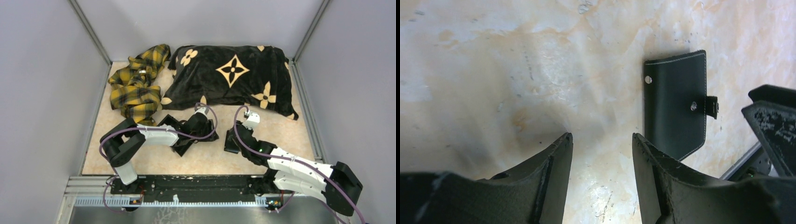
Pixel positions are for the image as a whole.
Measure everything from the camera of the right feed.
measured distance the spot at column 728, row 31 to the table near column 493, row 70: 0.26 m
the table near column 493, row 70 distance from viewpoint: 0.12 m
the spot at column 611, row 118 depth: 0.17 m
distance camera to the spot at column 435, row 110: 0.11 m
the spot at column 473, row 102 distance from viewpoint: 0.12 m
the spot at column 551, row 78 depth estimate: 0.14 m
the spot at column 553, row 162 ↔ the spot at column 710, row 129 distance: 0.24 m
